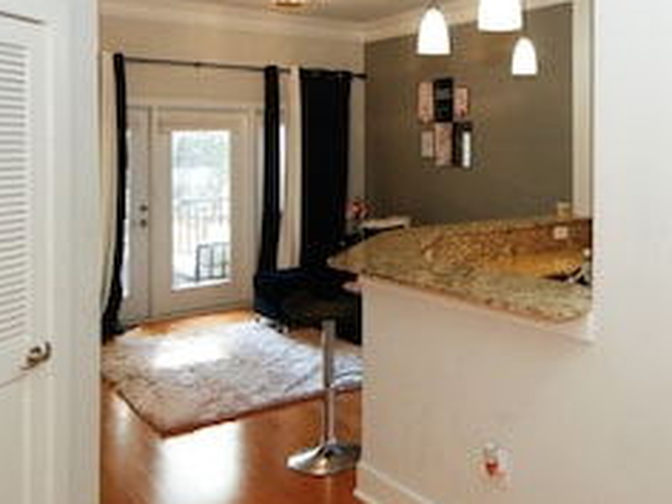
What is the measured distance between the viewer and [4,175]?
8.13 feet

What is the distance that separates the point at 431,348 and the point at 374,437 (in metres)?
0.63

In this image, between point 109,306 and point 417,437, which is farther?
point 109,306

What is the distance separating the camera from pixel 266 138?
24.9 feet

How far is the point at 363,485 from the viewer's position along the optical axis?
11.4 feet

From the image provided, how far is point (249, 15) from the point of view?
7.44 meters

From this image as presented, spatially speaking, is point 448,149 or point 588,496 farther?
point 448,149

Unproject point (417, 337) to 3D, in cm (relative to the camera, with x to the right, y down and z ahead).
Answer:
(35, 34, 305)

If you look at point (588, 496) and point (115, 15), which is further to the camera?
point (115, 15)

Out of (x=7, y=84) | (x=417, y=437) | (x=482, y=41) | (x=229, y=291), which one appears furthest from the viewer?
(x=229, y=291)

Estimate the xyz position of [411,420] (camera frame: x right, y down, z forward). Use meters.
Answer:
(0.33, 0.69, 3.12)

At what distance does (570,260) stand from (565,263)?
0.10 metres

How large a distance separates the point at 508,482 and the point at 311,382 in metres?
2.76

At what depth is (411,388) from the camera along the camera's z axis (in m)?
3.11

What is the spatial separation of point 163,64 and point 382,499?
5.01m

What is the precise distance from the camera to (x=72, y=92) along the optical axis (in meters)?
2.73

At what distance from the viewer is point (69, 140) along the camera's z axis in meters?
2.69

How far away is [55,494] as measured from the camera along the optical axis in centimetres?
270

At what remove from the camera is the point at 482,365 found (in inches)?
105

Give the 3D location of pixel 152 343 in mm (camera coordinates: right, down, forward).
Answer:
(-1390, 742, 6621)

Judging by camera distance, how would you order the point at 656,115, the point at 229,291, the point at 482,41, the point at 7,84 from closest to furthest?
1. the point at 656,115
2. the point at 7,84
3. the point at 482,41
4. the point at 229,291

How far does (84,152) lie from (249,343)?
12.3ft

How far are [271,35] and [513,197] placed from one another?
298cm
